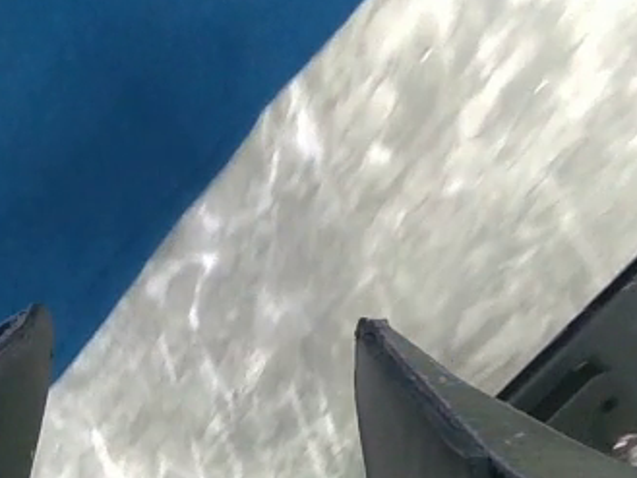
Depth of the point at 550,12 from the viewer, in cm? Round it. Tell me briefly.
About 26 cm from the camera.
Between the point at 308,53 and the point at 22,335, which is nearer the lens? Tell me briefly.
The point at 22,335.
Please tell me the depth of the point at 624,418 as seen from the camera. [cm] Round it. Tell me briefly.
Somewhere near 30 cm.
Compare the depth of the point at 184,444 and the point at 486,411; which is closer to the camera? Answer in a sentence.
That would be the point at 486,411.
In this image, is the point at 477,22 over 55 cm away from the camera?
No.
